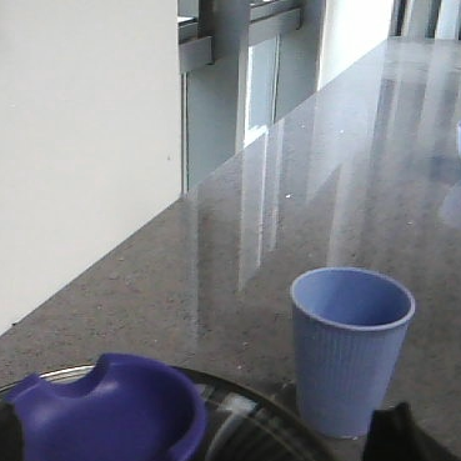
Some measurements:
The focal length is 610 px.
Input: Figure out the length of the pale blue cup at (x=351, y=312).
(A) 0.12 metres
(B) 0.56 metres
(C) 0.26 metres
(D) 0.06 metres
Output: (A) 0.12 metres
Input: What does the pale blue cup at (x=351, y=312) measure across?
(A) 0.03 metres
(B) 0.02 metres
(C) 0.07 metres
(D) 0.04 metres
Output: (C) 0.07 metres
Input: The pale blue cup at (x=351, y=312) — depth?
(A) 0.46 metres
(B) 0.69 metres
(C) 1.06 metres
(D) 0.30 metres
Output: (A) 0.46 metres
